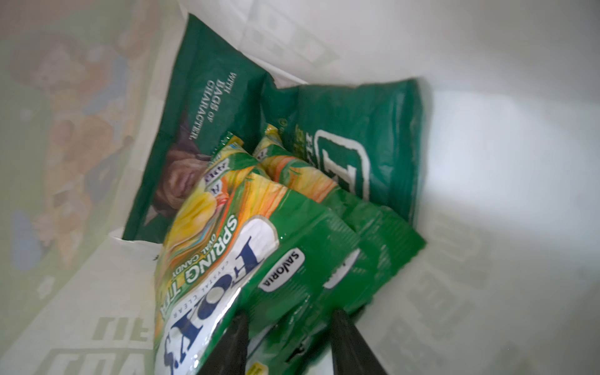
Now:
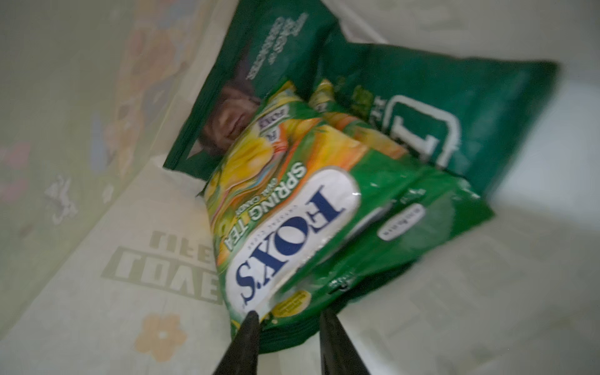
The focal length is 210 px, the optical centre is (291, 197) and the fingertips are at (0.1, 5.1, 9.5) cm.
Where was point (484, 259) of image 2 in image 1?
[433, 293]
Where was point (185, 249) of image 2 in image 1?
[138, 332]
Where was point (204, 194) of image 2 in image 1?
[157, 259]
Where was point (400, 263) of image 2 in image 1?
[352, 310]
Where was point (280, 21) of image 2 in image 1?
[212, 83]
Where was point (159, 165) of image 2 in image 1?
[118, 238]
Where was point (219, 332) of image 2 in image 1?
out of view
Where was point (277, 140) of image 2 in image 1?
[219, 193]
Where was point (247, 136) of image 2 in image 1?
[194, 193]
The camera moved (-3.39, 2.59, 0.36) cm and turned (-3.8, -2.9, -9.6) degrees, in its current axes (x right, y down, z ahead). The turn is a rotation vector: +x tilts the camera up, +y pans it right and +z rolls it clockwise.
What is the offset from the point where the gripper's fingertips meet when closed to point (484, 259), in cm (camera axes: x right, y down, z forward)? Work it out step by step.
Same point in image 1: (433, 293)
Lens distortion: small
With the camera's turn undone = (433, 293) rotated by (3.8, 2.9, 9.6) degrees = (427, 303)
Shift in x = 427 - 484 = -57 px
Pixels from centre = 427 - 291 = 136 px
Depth = (focal length × move right - pixels from centre × move ahead) / shift = (210 × (-3.39) - 136 × 0.36) / (-57) = (-711.9 - 48.96) / (-57) = -760.86 / (-57) = 13.3 cm
Right of the camera ≈ 12.2 cm
Down from the camera ≈ 3.6 cm
From the fingertips = (right, down, depth) - fingertips = (12.2, 3.6, 13.3) - (0.1, 5.1, 9.5) = (12.1, -1.5, 3.8) cm
If I closed now, would that point be between the fingertips? no
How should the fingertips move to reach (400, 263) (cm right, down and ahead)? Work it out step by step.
Same point in image 1: (352, 310)
Lens distortion: small
With the camera's turn undone = (352, 310) rotated by (3.8, 2.9, 9.6) degrees = (343, 303)
Shift in x = 343 - 400 = -57 px
Pixels from centre = 343 - 291 = 52 px
Depth = (focal length × move right - pixels from centre × move ahead) / shift = (210 × (-3.39) - 52 × 0.36) / (-57) = (-711.9 - 18.72) / (-57) = -730.62 / (-57) = 12.8 cm
Right of the camera ≈ 6.7 cm
Down from the camera ≈ 3.7 cm
From the fingertips = (right, down, depth) - fingertips = (6.7, 3.7, 12.8) - (0.1, 5.1, 9.5) = (6.6, -1.4, 3.3) cm
If I closed now, would that point be between the fingertips? no
